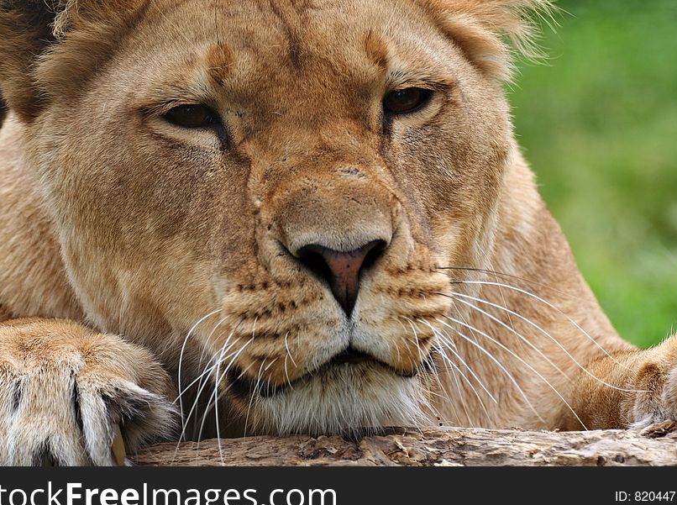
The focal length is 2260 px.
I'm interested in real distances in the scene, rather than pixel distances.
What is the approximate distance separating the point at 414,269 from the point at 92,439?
2.78 feet

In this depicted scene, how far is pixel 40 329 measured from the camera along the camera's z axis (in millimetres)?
5907

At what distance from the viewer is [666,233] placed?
1449 cm

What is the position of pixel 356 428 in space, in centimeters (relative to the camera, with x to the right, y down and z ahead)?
(4, 41, 530)

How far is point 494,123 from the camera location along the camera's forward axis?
6.41m

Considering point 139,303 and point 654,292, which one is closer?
point 139,303

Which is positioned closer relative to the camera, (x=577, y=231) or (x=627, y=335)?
(x=627, y=335)

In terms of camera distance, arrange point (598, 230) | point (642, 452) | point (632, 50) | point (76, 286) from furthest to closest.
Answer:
point (632, 50), point (598, 230), point (76, 286), point (642, 452)

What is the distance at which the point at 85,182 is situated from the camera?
19.8 ft

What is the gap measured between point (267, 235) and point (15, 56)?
1.42 meters

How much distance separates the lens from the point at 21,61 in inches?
249

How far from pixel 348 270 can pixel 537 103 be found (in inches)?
518

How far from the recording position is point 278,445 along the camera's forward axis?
17.5 feet

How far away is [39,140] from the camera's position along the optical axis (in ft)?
20.8

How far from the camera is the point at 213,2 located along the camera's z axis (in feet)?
19.7

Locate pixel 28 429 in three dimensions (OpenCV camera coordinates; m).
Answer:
(-0.70, 0.40, 5.09)

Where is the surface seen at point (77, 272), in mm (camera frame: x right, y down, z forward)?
(-737, 57, 6372)

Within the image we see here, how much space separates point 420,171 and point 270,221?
0.70 meters

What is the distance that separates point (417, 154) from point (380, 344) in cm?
95

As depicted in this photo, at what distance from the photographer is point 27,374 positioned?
5310 mm

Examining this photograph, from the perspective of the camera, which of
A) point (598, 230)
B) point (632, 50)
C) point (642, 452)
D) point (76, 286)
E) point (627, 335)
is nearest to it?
point (642, 452)

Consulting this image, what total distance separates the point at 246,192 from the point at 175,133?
1.15 feet
